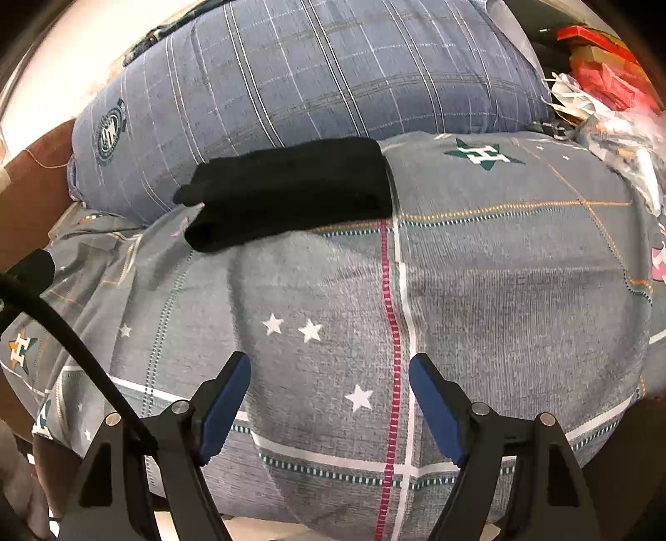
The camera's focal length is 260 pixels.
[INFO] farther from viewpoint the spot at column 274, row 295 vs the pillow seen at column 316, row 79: The pillow seen at column 316, row 79.
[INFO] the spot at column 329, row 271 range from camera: 19.3 centimetres.
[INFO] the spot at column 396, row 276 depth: 15.7 centimetres.
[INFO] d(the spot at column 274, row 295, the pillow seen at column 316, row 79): 41.5 centimetres.
